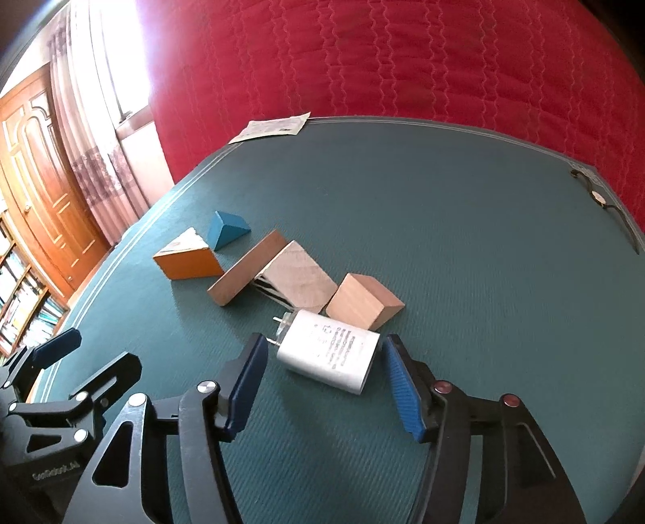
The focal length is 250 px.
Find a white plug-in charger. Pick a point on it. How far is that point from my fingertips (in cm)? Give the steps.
Where the fingertips would meet: pixel (325, 341), depth ≈ 12.9 cm
White plug-in charger: pixel (329, 350), depth ≈ 10.7 cm
Forward = object depth - fingertip depth = 10.7 - 12.9 = -2.2 cm
Right of the fingertips ≈ 0.2 cm
Down from the fingertips ≈ -0.2 cm
Straight-line distance = √(forward² + right² + down²) = √((-2.2)² + 0.2² + (-0.2)²) = 2.2 cm
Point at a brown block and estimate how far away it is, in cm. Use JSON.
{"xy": [247, 268], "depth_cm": 14.8}
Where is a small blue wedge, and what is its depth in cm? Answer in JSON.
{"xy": [226, 230], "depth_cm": 19.4}
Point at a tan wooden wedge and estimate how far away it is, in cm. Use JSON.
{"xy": [363, 300], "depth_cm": 12.8}
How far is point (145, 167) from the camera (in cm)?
123.8
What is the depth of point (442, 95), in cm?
32.6
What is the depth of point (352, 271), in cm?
16.4
